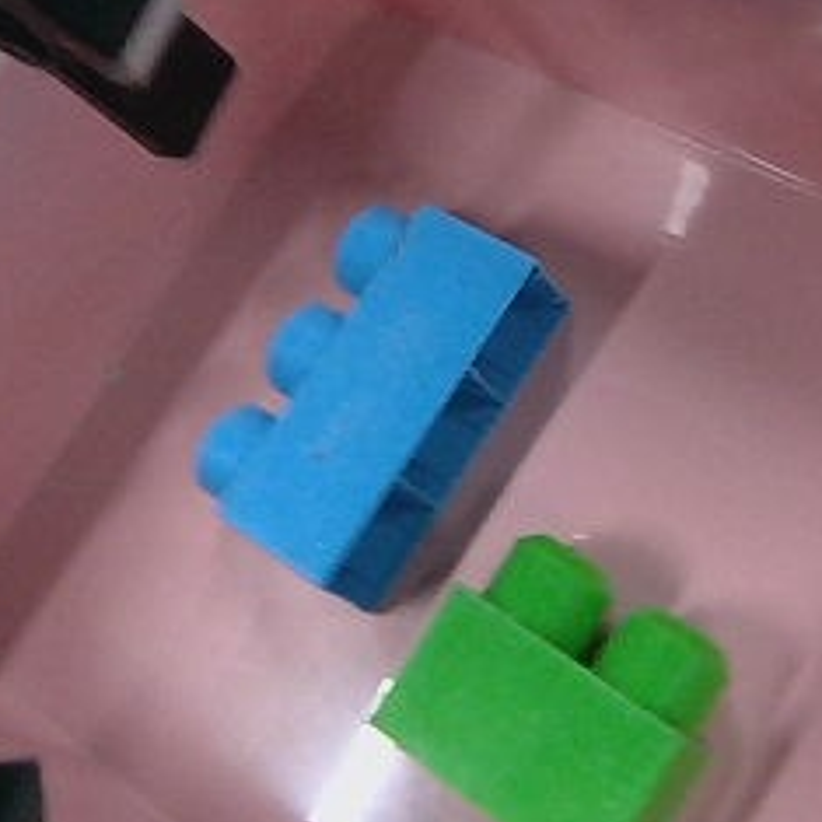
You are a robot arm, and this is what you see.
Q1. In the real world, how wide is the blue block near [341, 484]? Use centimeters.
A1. 6.1

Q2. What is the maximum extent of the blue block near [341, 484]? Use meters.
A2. 0.094

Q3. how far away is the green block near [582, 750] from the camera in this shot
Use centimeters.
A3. 35.4

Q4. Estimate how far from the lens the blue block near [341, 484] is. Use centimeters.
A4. 39.7

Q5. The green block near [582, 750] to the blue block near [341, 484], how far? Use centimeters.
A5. 8.6

